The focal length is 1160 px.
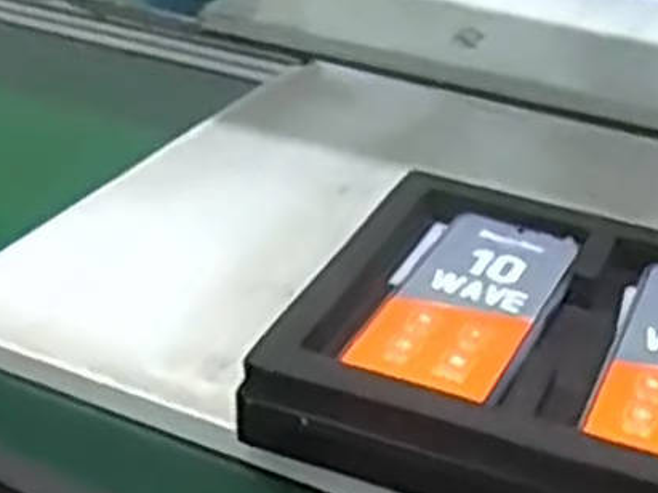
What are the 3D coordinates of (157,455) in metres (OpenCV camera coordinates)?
(-0.086, 0.106, 0.595)

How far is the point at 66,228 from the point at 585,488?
0.402 metres

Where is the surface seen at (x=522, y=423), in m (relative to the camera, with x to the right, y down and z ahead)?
(0.089, 0.081, 0.526)

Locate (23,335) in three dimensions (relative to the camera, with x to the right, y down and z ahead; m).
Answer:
(-0.181, 0.053, 0.703)

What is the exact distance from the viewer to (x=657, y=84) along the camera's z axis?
1.070 meters

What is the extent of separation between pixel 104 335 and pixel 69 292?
0.037 metres

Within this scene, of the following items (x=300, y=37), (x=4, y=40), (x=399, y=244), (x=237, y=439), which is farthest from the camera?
(x=4, y=40)

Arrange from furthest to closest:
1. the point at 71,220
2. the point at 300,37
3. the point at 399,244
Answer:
the point at 300,37 > the point at 71,220 > the point at 399,244

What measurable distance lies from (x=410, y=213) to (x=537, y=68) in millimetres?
453

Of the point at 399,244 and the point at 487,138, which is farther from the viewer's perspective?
the point at 487,138

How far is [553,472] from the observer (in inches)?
20.13

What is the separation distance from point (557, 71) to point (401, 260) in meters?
0.494

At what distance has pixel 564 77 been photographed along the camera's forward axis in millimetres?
1078

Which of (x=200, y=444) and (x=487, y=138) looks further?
(x=487, y=138)

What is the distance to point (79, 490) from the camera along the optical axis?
0.555 meters

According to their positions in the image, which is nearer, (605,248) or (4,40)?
(605,248)

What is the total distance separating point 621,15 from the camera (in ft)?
3.810

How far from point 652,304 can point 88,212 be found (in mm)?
378

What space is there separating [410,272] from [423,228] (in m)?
0.051

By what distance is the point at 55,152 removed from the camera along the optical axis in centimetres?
131.7

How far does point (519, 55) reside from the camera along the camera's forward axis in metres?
1.094

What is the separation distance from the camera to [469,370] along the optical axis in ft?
1.811

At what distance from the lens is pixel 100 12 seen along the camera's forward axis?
120.2cm
